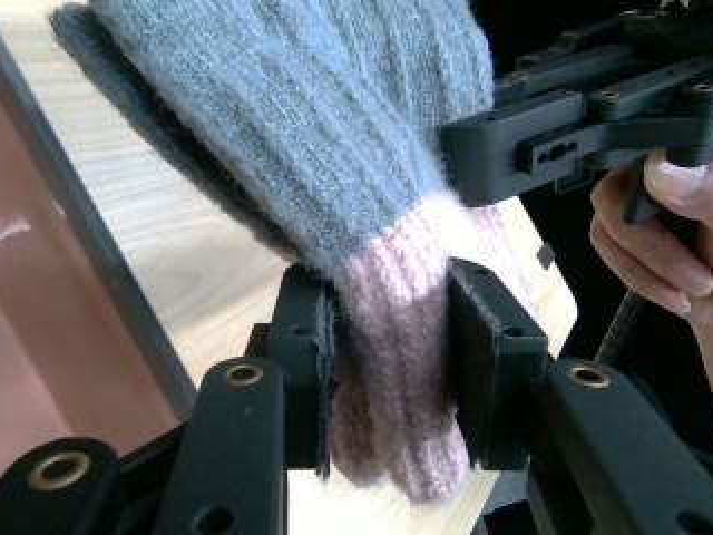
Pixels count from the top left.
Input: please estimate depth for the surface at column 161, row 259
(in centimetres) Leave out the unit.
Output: 24.6
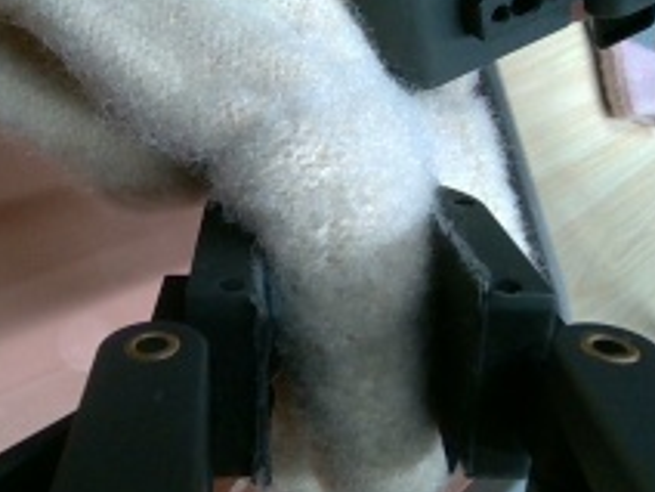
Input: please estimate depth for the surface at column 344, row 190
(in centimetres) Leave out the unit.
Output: 8.4
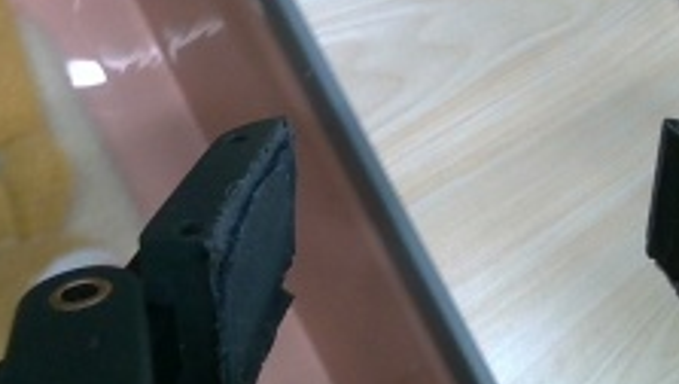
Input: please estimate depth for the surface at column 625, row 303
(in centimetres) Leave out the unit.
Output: 29.8
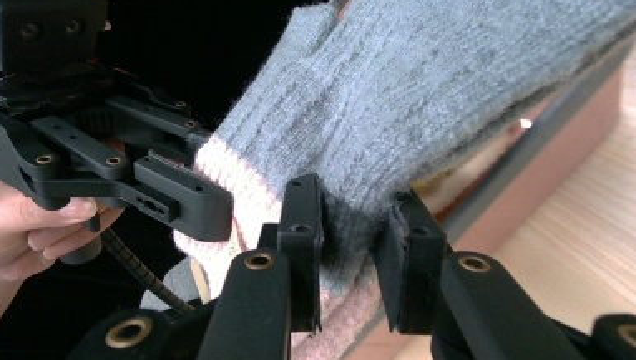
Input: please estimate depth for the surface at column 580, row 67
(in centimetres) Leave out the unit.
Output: 7.8
